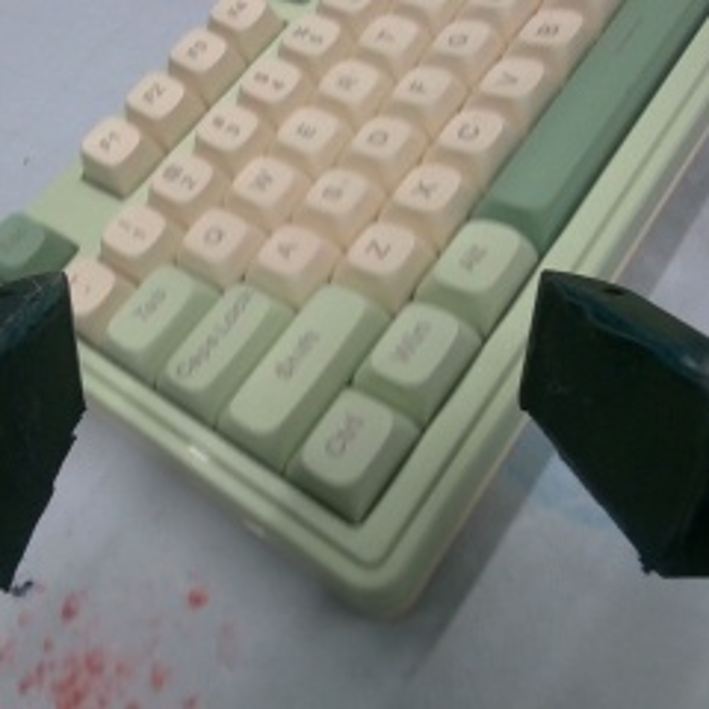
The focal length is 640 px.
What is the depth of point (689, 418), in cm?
7.4
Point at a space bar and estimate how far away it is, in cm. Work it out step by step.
Position in the image: (536, 193)
Edge pixels: (564, 88), (624, 131)
Size in pixels = sqrt((624 - 564)^2 + (131 - 88)^2) = 74 px
True size: about 1.7 cm
Depth = focal length * true size / size in pixels = 640 * 1.7 / 74 = 14.7 cm
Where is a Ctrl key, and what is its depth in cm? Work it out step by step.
Position in the image: (361, 438)
Edge pixels: (320, 501), (384, 406)
Size in pixels = sqrt((384 - 320)^2 + (501 - 406)^2) = 115 px
True size: about 2.2 cm
Depth = focal length * true size / size in pixels = 640 * 2.2 / 115 = 12.2 cm
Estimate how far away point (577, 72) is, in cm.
15.1
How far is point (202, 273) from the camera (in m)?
0.15
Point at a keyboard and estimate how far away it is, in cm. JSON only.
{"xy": [367, 155], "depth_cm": 15.4}
